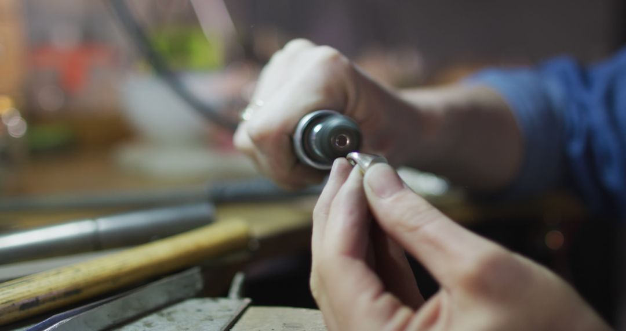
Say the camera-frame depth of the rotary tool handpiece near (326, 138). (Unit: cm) Approximately 31.4 centimeters
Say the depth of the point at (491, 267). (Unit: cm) Approximately 22.7 centimeters
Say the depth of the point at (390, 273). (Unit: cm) Approximately 26.5 centimeters
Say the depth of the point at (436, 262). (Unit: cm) Approximately 23.5 centimeters
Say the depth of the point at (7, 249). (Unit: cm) Approximately 34.0 centimeters
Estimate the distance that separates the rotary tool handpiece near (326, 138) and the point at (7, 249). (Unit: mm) Approximately 145 millimeters
